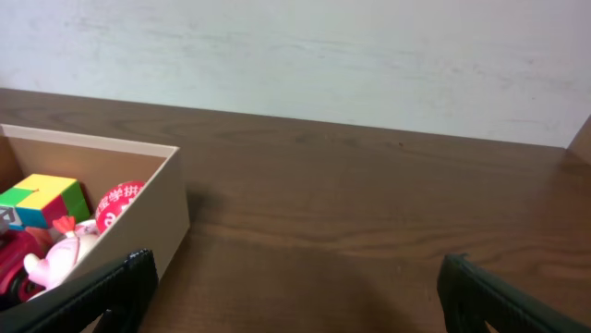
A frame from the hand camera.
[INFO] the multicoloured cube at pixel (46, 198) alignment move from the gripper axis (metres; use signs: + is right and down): -0.237, 0.076
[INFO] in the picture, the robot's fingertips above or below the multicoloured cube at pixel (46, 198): below
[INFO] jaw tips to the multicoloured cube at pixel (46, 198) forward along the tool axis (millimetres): 172
